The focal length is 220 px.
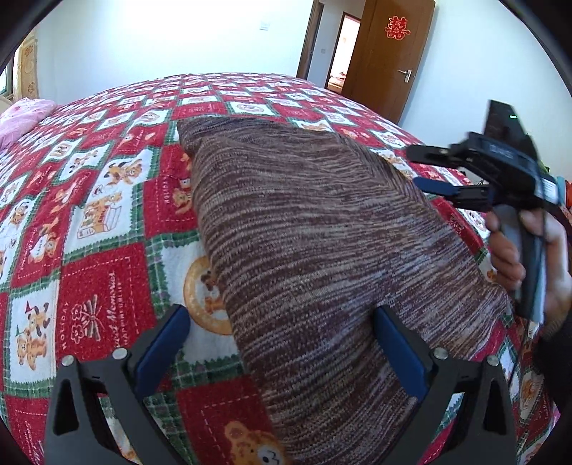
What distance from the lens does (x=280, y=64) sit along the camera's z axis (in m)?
1.617

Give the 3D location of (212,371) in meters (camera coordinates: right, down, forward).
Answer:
(-0.034, 0.064, 0.093)

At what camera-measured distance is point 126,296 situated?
0.107 meters

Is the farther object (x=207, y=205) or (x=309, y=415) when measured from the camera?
(x=207, y=205)

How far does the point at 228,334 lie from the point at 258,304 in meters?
0.034

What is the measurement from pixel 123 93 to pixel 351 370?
96.1cm

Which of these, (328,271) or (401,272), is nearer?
(328,271)

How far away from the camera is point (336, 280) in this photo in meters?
0.109

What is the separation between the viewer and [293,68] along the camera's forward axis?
1.693 metres

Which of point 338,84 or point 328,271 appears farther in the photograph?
point 338,84

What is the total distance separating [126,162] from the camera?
0.201 m

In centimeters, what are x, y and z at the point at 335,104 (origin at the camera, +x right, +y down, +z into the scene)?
(17.6, -43.4, 57.1)

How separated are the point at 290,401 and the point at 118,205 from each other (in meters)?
0.196

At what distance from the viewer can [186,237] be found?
0.480ft

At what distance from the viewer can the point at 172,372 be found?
0.086 meters

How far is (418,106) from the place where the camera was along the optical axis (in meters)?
1.472

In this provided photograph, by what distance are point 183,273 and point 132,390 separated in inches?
3.43
